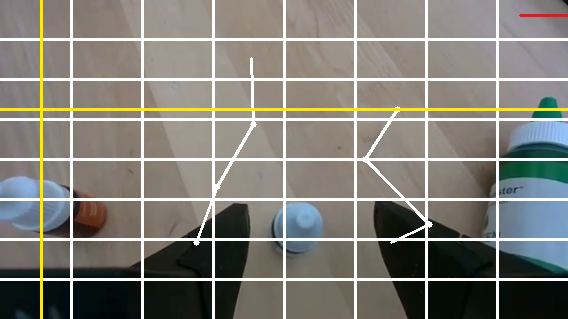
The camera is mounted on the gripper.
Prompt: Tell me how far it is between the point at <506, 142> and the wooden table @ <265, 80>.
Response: 140mm

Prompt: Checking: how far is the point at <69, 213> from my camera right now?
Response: 103mm

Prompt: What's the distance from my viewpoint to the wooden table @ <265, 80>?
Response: 162mm

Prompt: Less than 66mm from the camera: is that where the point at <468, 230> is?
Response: No

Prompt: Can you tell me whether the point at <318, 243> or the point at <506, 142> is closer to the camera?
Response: The point at <318, 243>

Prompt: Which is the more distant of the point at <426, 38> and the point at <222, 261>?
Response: The point at <426, 38>

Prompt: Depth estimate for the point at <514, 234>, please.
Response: 118mm

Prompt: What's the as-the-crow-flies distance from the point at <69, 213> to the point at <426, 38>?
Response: 215mm

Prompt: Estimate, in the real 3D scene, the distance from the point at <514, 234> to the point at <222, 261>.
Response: 120mm

